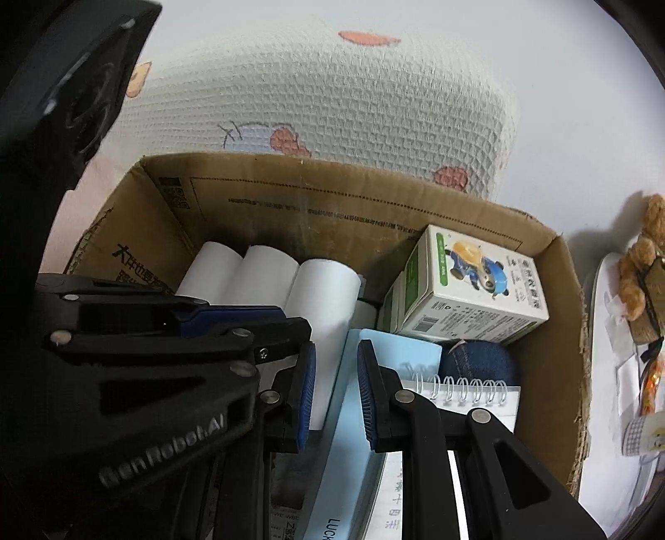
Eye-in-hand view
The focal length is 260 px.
Q1. Compute the norm of the vector from the spot at pixel column 142, row 272 to the pale blue case at pixel column 353, row 448. If something is missing from the image, reply "unknown".
A1. I'd say 17.9cm.

